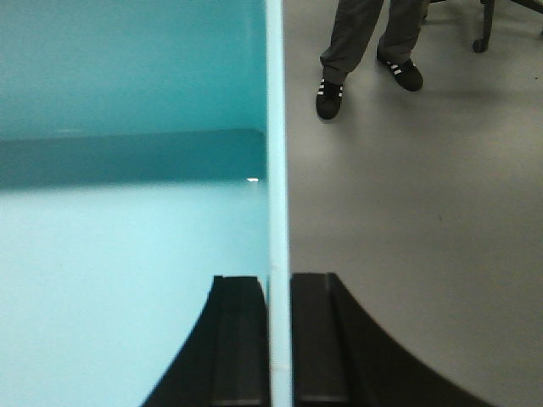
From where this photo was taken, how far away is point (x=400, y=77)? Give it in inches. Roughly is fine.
Approx. 66 inches.
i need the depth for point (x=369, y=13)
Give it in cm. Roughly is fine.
Approx. 143 centimetres.
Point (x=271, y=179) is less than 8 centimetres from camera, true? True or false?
False.
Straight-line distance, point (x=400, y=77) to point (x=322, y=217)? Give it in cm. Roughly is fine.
Approx. 71 centimetres.
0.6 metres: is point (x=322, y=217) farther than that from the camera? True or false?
True.
